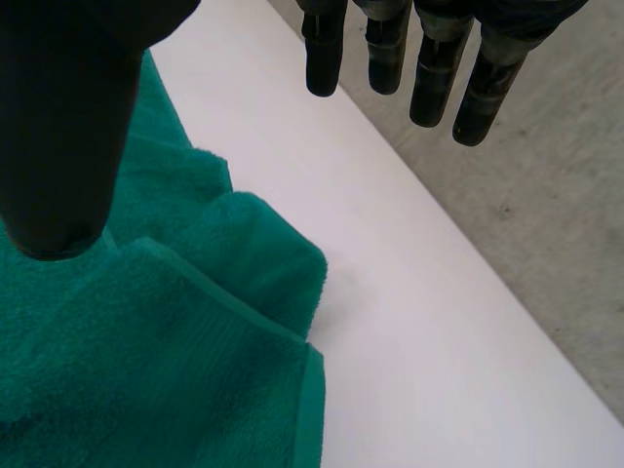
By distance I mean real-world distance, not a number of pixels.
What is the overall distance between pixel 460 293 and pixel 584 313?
21.5 centimetres

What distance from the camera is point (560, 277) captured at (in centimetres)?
56.9

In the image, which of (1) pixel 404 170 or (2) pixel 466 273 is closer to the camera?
(2) pixel 466 273

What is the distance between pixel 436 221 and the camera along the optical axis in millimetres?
607

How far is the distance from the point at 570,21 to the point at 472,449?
1.817 ft

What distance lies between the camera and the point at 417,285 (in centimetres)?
44.8

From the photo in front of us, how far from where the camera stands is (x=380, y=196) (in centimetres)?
54.2

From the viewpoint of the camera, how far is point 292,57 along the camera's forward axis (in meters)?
0.699

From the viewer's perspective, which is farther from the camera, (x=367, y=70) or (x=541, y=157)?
(x=367, y=70)

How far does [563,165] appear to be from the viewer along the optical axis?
0.547 metres

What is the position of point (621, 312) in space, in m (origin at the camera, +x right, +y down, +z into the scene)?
(0.434, 0.113, 0.528)

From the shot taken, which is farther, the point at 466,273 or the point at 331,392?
the point at 466,273

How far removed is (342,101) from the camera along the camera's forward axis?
0.709 meters

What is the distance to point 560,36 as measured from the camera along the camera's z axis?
0.527 meters

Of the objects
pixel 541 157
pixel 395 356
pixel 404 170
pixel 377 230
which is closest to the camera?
pixel 395 356

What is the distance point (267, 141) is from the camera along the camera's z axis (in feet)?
1.482

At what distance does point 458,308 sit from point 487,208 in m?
0.225

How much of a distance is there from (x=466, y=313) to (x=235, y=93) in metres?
0.399

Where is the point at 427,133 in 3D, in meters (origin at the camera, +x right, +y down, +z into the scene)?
(0.206, -0.170, 0.665)

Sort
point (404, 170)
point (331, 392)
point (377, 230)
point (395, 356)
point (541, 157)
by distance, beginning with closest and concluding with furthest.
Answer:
1. point (331, 392)
2. point (395, 356)
3. point (377, 230)
4. point (541, 157)
5. point (404, 170)

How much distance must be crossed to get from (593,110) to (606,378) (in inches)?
15.00

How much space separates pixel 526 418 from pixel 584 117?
403 mm

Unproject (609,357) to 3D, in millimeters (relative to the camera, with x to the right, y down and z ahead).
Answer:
(431, 181, 544)
